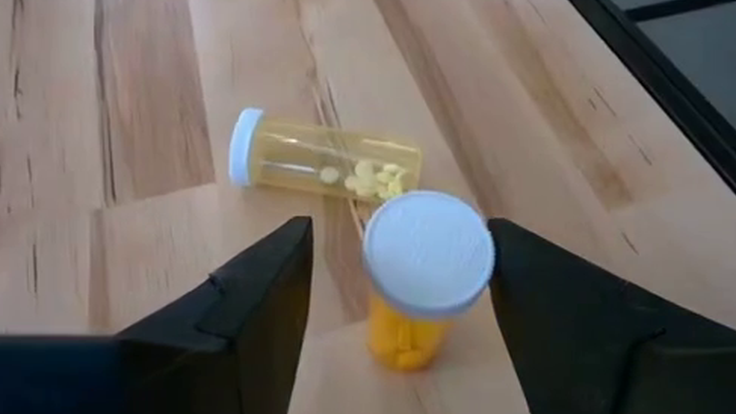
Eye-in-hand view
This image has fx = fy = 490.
**Question:** The yellow bottle at 293,154, relative to the gripper: left side or right side?
**Answer:** Left

**Question:** For alignment with the white cap at 428,244, what lateral step should the arm take?
**Answer:** Right 0.003 meters

**Question:** From the fingertips, how far forward (along the gripper axis) is the yellow bottle at 293,154?
**Answer:** Around 0.070 meters

